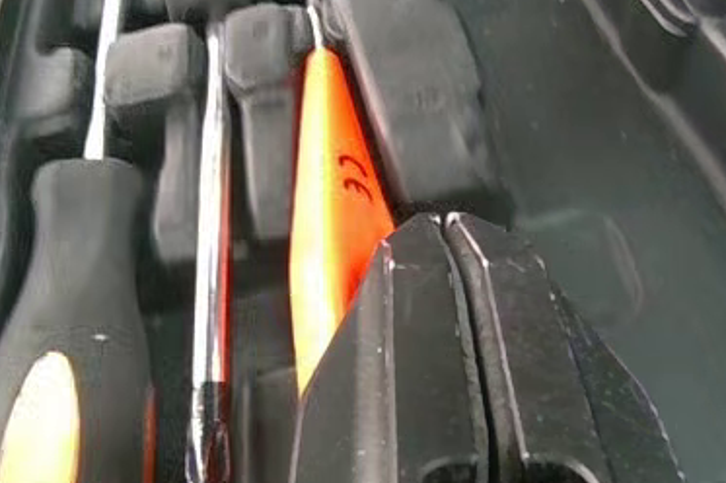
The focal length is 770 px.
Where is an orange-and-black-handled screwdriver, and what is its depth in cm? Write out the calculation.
Pixel: (339, 219)
Edges: (295, 198), (387, 205)
Apparent size = √((387 − 295)² + (205 − 198)²) = 92 px
Actual size ≈ 1.4 cm
Depth = focal length × actual size / apparent size = 770 × 1.4 / 92 = 11.7 cm
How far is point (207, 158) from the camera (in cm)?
12.6
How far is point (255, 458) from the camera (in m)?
0.100
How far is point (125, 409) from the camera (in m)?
0.100
